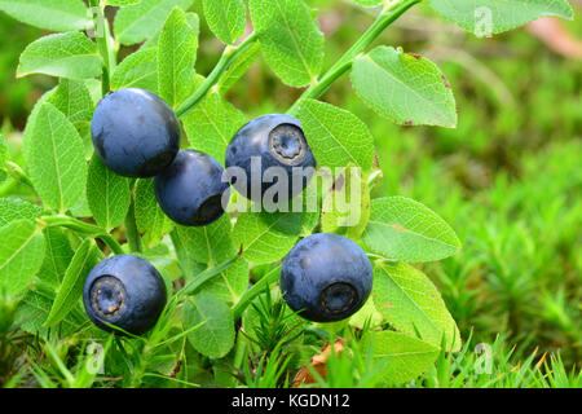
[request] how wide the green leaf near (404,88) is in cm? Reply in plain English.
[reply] From the image, the width of the green leaf near (404,88) is estimated at 0.6cm.
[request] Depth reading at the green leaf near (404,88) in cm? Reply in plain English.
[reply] Measured from the camera, the green leaf near (404,88) is 9.6cm away.
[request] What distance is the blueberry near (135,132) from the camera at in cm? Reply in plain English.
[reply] Seen from the camera, the blueberry near (135,132) lies at a depth of 9.0cm.
